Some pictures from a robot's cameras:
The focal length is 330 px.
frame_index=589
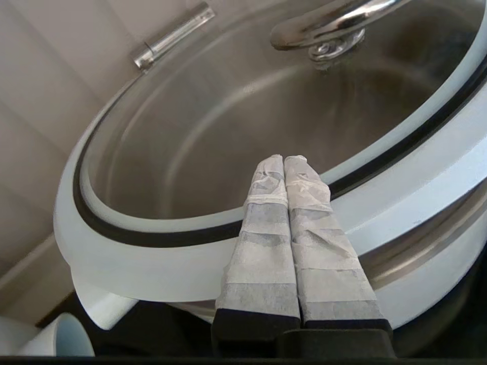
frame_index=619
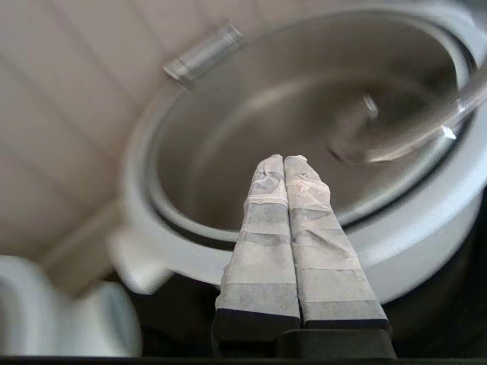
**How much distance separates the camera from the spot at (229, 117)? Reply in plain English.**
It's roughly 44.5 cm from the lens.

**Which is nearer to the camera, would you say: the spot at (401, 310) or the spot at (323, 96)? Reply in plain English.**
The spot at (401, 310), it seems.

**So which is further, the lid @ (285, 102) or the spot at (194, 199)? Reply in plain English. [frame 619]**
The lid @ (285, 102) is deeper.

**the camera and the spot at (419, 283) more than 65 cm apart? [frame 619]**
No.

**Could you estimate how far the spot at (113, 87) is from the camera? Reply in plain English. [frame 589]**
I'd estimate 39.9 cm.

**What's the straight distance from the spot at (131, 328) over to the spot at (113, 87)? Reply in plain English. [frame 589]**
Approximately 27.0 cm.

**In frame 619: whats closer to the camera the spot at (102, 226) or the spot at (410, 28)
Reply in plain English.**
The closer one is the spot at (410, 28).

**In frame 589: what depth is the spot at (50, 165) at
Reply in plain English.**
Roughly 39.0 cm.

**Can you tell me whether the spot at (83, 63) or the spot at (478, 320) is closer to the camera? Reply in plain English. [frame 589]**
Pretty sure it's the spot at (478, 320).

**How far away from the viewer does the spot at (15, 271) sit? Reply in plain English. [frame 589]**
Roughly 37.8 cm from the viewpoint.

